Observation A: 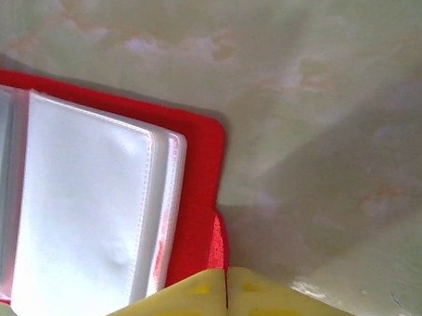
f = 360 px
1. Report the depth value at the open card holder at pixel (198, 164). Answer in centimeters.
Roughly 11.9 cm
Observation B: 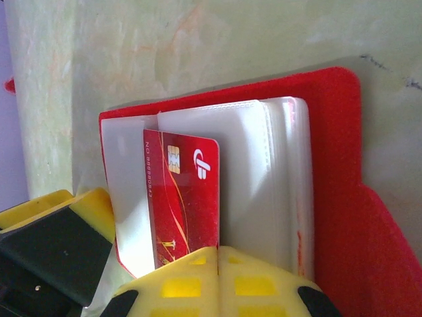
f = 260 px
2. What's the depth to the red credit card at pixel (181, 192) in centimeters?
Roughly 10.9 cm
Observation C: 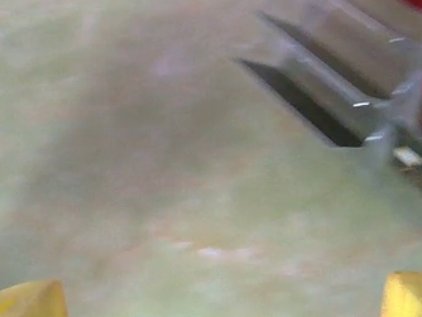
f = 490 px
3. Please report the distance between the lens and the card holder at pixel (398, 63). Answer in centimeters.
Roughly 24.4 cm
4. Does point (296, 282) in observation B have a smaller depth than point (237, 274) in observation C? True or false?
True
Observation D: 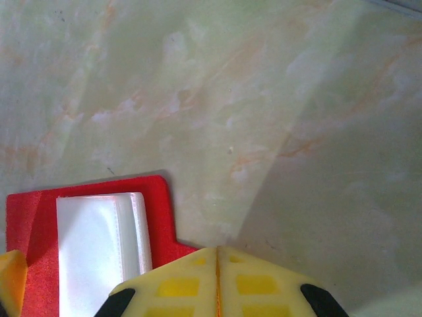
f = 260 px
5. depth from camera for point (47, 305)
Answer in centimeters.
Roughly 16.2 cm
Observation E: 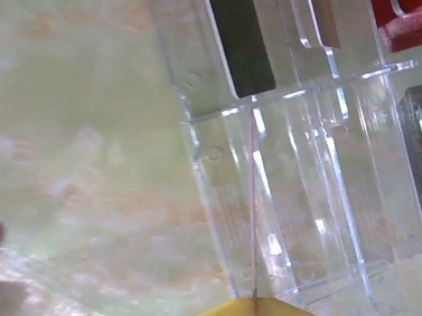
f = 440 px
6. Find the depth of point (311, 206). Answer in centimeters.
Roughly 21.7 cm
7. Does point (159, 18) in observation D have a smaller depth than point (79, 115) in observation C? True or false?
True
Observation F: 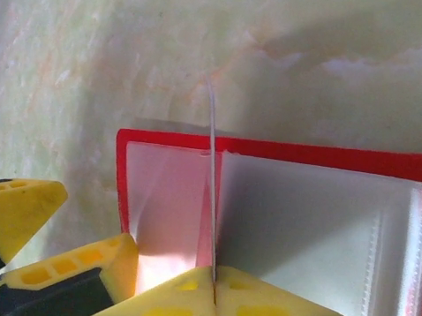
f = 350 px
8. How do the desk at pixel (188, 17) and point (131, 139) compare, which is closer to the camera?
The desk at pixel (188, 17)
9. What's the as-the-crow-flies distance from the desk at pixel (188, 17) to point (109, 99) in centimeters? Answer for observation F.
Roughly 8.2 cm
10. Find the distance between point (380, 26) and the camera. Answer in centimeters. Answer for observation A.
Roughly 9.3 cm
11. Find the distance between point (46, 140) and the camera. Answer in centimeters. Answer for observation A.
Roughly 13.4 cm
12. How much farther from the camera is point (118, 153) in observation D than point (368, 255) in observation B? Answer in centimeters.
6.7 cm
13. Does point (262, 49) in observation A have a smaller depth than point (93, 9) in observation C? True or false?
True
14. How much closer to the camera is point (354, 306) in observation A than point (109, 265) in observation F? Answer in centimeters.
4.3 cm
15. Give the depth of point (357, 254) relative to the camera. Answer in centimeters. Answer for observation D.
Roughly 7.4 cm
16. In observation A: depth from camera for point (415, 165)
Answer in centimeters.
Roughly 9.4 cm
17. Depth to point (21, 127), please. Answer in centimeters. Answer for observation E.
Roughly 21.0 cm
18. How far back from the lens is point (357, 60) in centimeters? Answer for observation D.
Roughly 7.6 cm
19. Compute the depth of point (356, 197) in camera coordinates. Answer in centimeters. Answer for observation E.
Roughly 21.7 cm
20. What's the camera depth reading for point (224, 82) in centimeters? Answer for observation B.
Roughly 9.7 cm
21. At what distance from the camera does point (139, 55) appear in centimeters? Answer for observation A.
Roughly 12.7 cm
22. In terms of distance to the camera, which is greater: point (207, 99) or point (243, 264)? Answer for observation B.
Point (207, 99)
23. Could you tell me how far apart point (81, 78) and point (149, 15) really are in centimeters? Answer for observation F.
Roughly 8.9 cm
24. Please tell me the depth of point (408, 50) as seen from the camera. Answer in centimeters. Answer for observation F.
Roughly 9.5 cm
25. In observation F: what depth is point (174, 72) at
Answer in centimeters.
Roughly 17.0 cm
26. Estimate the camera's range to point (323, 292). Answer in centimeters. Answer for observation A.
Roughly 11.0 cm
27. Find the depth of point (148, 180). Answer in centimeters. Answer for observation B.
Roughly 13.0 cm
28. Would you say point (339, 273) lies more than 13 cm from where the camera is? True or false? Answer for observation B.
False
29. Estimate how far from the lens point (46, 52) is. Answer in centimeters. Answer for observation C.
Roughly 44.3 cm
